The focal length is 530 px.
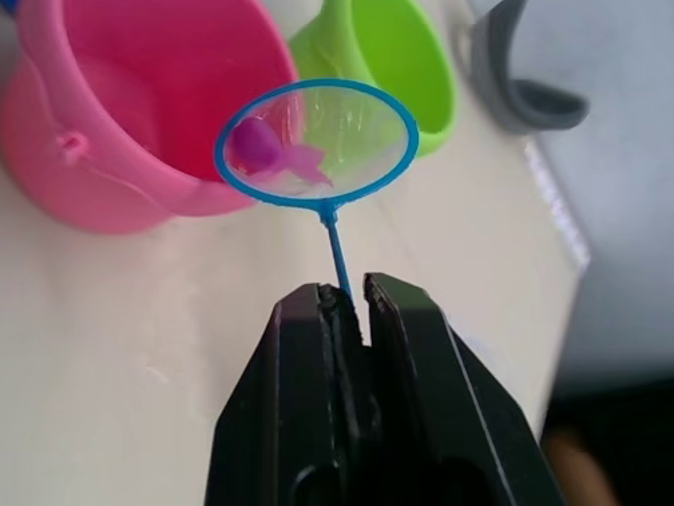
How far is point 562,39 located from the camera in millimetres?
610

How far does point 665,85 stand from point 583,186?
0.528 ft

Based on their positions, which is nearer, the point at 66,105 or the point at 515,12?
the point at 66,105

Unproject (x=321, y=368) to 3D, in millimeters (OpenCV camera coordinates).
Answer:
(-2, 14, 64)

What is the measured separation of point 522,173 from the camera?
2.046ft

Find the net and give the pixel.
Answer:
(316,142)

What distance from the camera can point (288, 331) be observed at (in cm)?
7.0

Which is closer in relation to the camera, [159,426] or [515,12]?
[159,426]

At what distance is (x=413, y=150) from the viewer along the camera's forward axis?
17.7 cm

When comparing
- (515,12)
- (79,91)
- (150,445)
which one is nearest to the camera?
(79,91)

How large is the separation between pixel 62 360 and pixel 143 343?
36 mm

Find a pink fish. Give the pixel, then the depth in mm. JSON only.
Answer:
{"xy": [266, 153], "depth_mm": 186}

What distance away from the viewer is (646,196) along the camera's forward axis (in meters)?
0.69

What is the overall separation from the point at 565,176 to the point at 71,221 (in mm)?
664

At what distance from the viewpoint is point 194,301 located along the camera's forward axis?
257 millimetres

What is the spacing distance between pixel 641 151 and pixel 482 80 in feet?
0.75

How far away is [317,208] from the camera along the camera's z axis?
0.17 m

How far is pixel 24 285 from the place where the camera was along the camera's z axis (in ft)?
0.65

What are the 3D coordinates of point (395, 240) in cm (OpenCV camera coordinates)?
(4.4, -0.9, 40.2)
